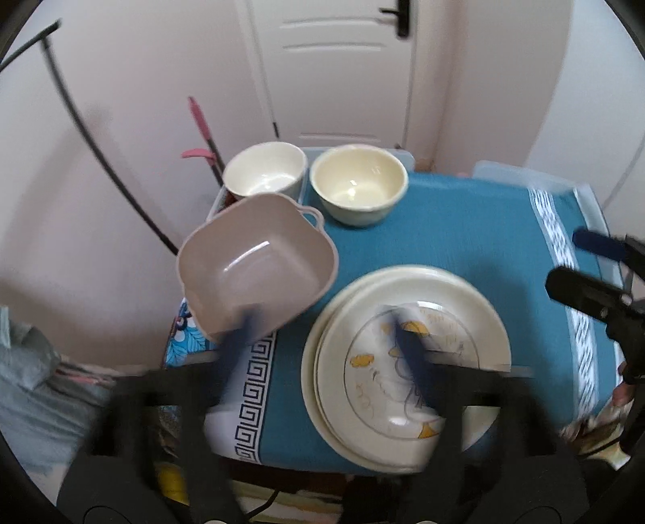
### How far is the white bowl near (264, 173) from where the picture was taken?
34.4 cm.

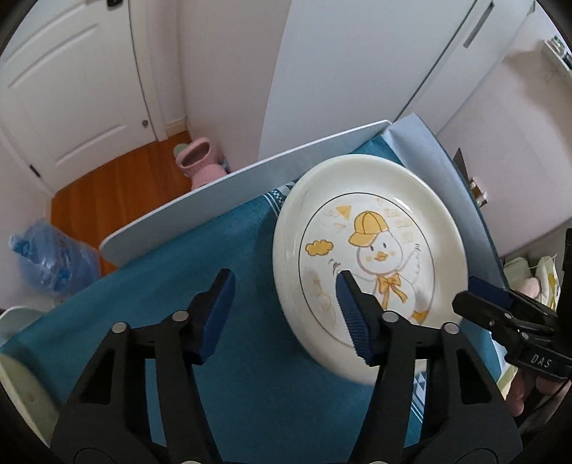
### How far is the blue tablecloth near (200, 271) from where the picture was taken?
12.8 cm.

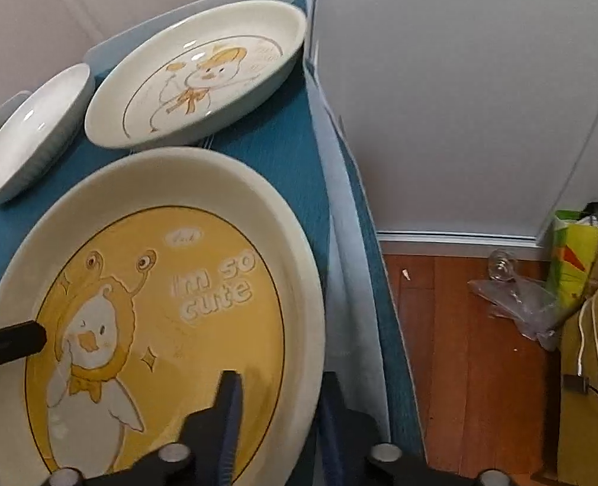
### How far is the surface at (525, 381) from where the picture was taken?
67.0 cm.

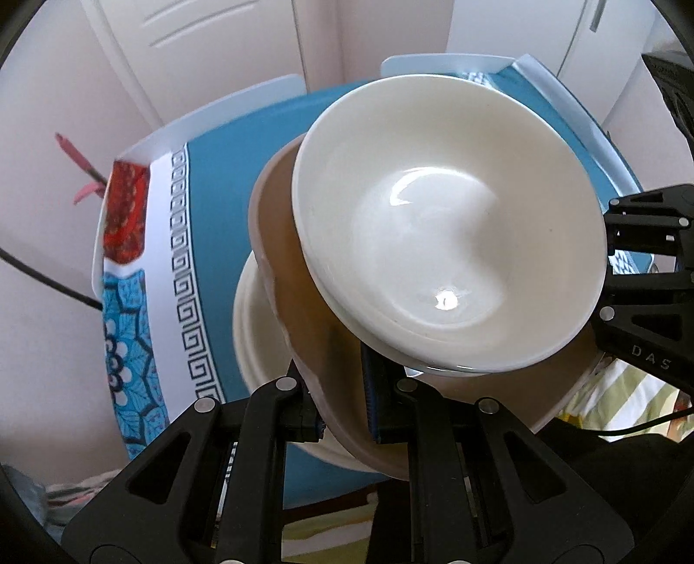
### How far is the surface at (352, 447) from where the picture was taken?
7.1 cm.

